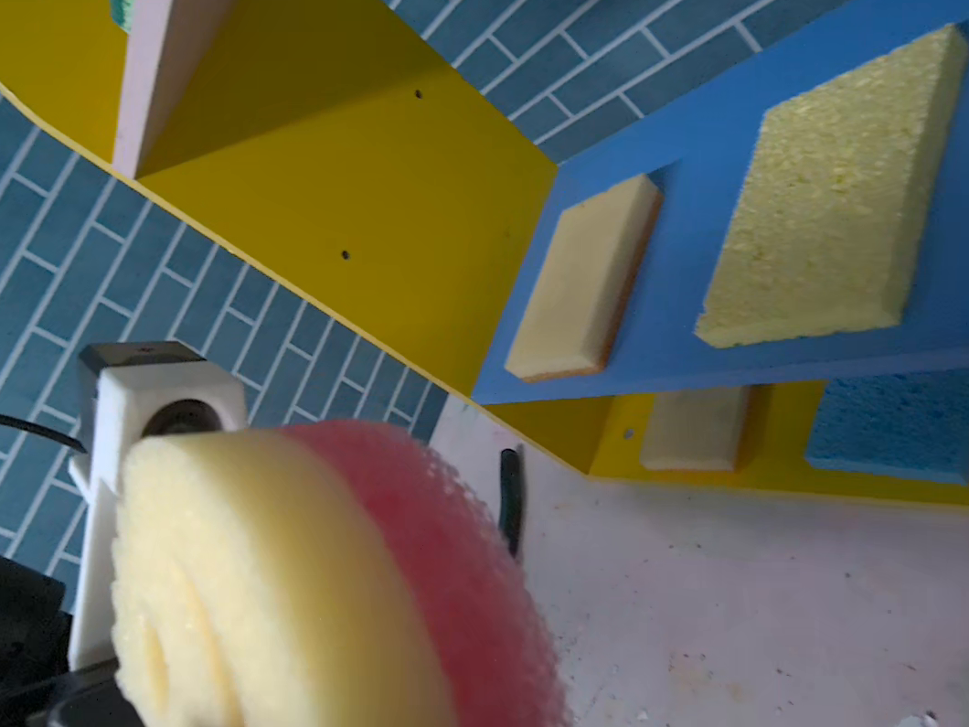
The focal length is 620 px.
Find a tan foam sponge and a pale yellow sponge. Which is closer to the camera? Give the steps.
Tan foam sponge: at (572, 315), depth ≈ 36.1 cm
Pale yellow sponge: at (816, 265), depth ≈ 24.5 cm
Comparison: 24.5 < 36.1
Closer: pale yellow sponge
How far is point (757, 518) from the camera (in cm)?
39.7
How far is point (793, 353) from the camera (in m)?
0.258
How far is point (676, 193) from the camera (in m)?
0.365
